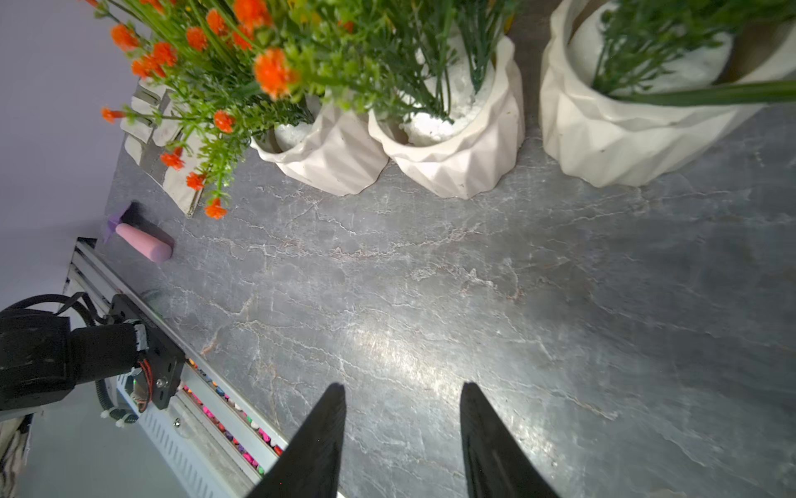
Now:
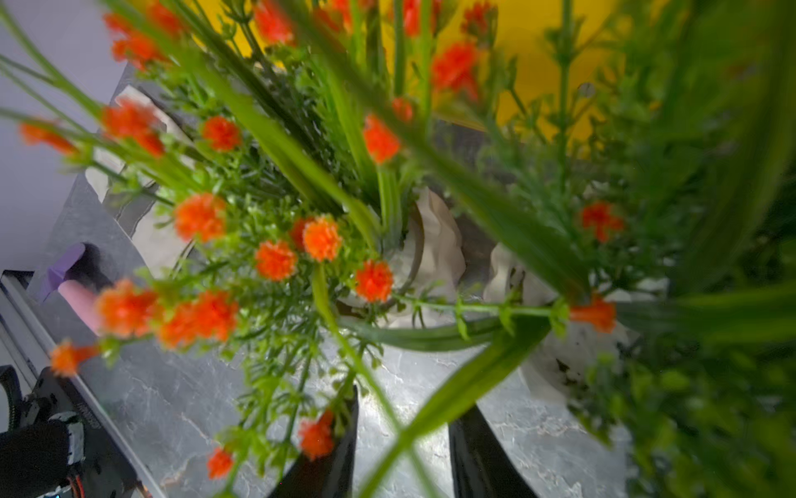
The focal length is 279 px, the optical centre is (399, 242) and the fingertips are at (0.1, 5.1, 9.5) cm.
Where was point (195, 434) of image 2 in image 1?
[220, 312]
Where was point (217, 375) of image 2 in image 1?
[230, 268]
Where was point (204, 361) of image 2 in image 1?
[221, 260]
